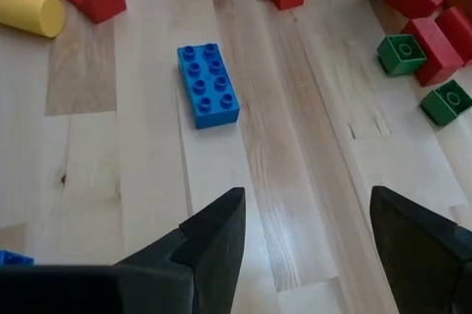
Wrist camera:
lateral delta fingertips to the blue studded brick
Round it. Left 6 cm.
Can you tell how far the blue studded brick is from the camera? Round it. 24 cm.
